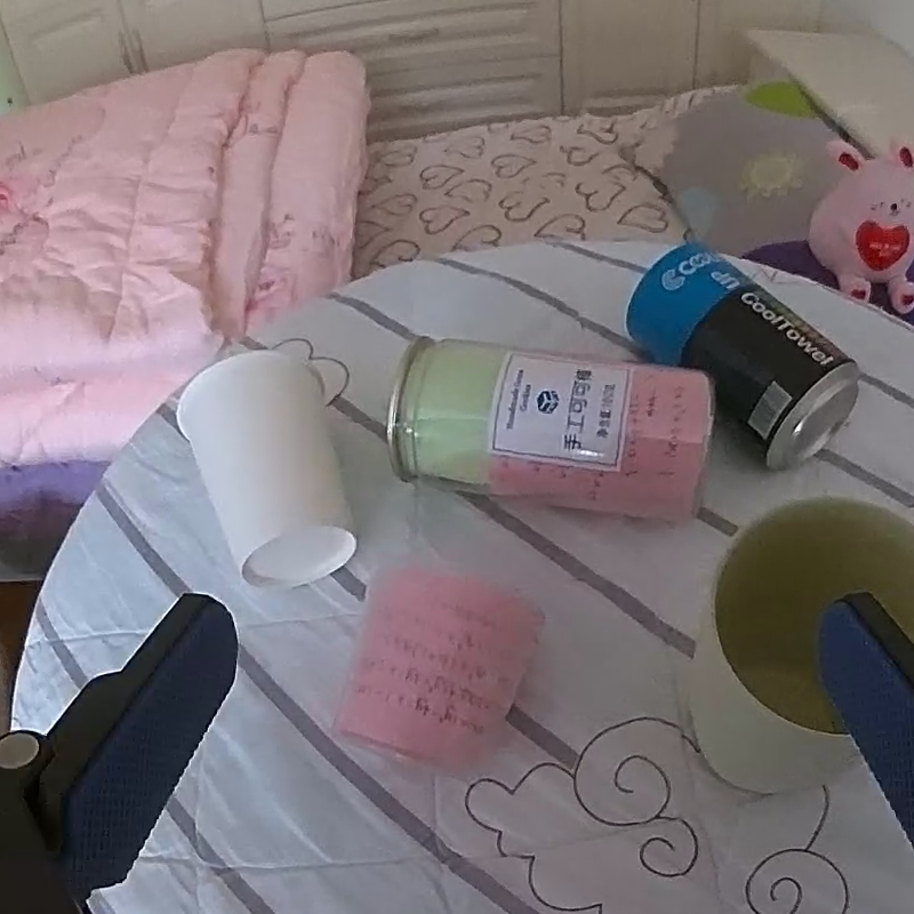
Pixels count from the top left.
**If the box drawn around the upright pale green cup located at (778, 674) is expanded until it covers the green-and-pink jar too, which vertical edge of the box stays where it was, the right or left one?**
right

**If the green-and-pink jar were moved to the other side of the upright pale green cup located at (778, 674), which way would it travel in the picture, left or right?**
right

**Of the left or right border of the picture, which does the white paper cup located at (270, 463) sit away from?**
right

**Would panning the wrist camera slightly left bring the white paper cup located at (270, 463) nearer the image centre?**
yes

